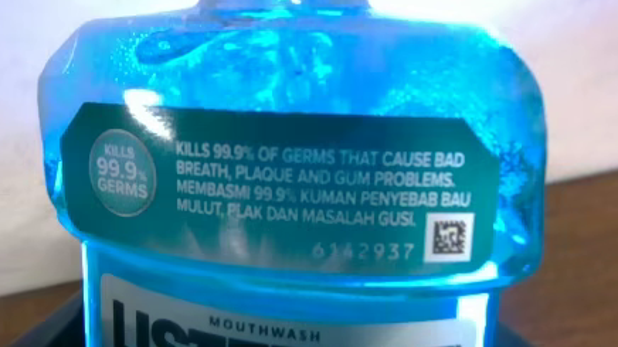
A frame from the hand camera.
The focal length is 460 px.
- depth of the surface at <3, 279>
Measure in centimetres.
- Maybe 38.1 centimetres.
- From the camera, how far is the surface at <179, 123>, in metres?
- The depth is 0.064 metres.
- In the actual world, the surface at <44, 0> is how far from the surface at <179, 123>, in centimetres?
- That's roughly 17.7 centimetres.
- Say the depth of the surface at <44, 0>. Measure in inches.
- I'd estimate 7.5 inches.
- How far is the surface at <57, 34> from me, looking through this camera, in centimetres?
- I'd estimate 20.5 centimetres.
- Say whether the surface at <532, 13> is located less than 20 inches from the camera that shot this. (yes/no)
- yes
